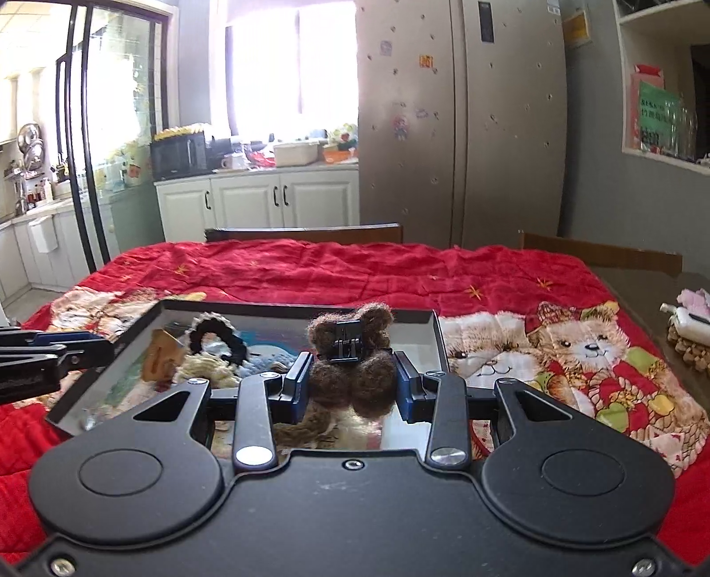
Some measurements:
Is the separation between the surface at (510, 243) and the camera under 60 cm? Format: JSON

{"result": false}

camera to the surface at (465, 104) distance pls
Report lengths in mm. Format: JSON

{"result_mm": 1141}

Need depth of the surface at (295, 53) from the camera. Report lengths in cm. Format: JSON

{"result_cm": 182}

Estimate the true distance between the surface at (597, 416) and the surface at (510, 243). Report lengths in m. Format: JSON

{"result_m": 1.26}

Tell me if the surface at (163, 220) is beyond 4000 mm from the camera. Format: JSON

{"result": false}

